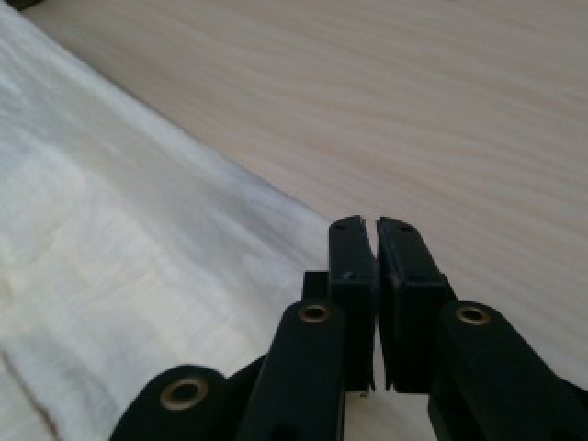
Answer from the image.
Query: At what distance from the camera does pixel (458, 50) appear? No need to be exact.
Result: It's roughly 25 cm from the lens.
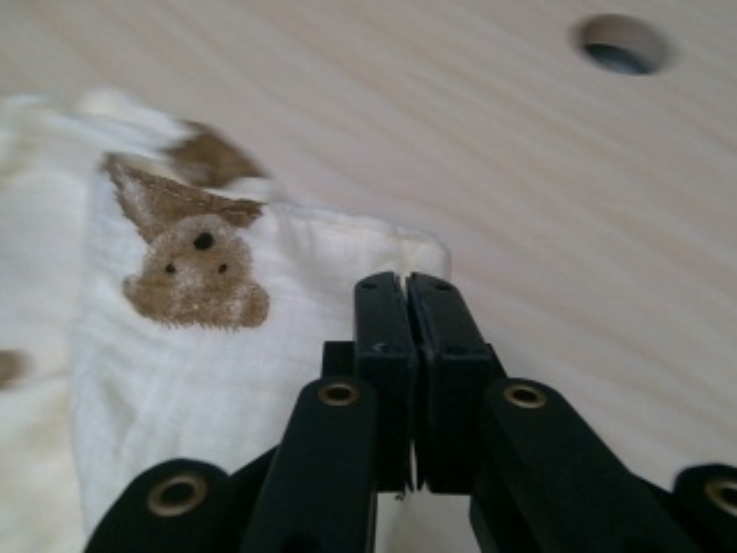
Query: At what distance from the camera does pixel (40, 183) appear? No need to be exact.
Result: It's roughly 20 cm from the lens.
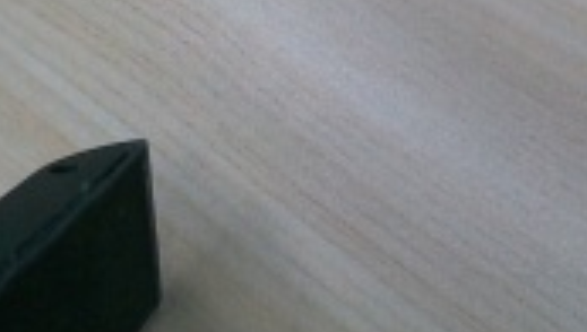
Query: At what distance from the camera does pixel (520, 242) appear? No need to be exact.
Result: It's roughly 10 cm from the lens.
